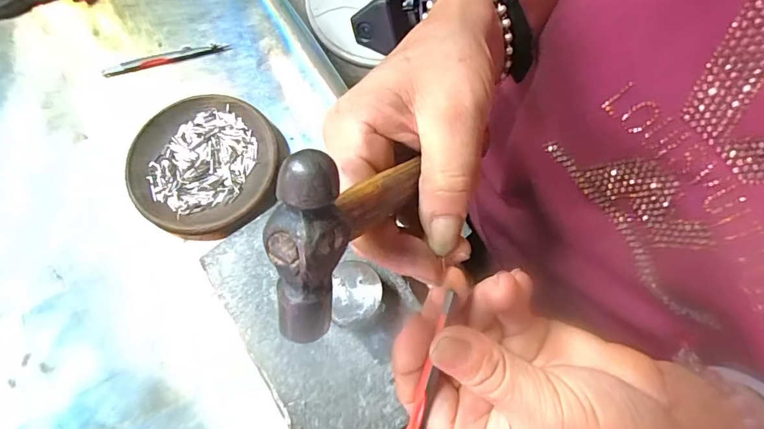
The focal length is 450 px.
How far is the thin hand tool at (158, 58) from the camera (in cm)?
38.4
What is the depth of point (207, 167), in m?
0.341
